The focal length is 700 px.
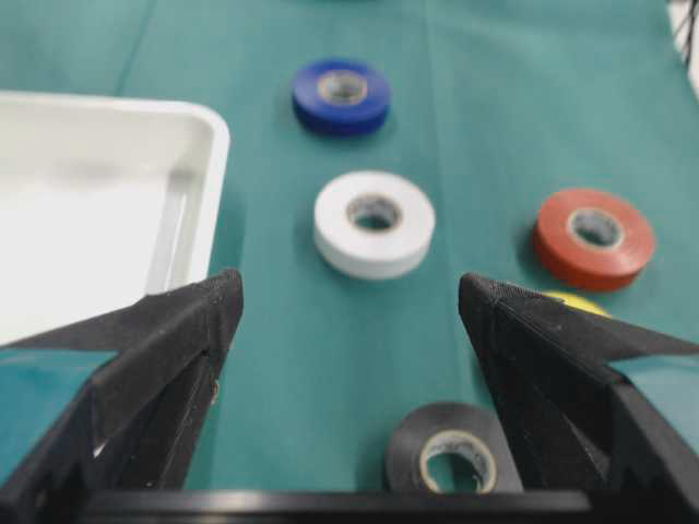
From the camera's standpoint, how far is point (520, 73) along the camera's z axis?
580mm

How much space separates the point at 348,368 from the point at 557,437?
25.8 cm

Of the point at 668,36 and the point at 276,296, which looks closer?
the point at 276,296

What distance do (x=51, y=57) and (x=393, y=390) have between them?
1.245 feet

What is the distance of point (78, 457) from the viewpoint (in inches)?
3.65

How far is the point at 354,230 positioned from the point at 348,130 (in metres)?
0.11

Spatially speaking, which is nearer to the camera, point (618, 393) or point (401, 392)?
point (618, 393)

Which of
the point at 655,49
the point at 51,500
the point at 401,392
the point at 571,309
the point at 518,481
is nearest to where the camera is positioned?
the point at 51,500

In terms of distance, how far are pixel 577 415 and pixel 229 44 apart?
52.6 cm

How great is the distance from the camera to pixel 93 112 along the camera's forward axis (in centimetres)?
44.6

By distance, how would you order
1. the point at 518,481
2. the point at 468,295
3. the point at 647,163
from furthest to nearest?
1. the point at 647,163
2. the point at 518,481
3. the point at 468,295

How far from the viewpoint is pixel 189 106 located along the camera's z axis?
45.1cm

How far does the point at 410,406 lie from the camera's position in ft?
1.21

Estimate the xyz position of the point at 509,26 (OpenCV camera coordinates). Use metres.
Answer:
(0.155, -0.209, 0.627)

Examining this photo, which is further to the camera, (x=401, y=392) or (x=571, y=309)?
(x=401, y=392)

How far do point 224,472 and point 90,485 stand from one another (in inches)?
9.94

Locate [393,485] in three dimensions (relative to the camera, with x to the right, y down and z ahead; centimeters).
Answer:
(2.6, 10.6, 32.3)

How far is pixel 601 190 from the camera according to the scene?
493 millimetres

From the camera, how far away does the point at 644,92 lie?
580mm

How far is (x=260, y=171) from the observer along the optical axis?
476 mm

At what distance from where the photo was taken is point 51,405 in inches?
3.60

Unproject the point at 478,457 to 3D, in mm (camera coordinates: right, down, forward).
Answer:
(69, 98, 340)

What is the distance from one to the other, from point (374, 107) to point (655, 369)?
0.43m
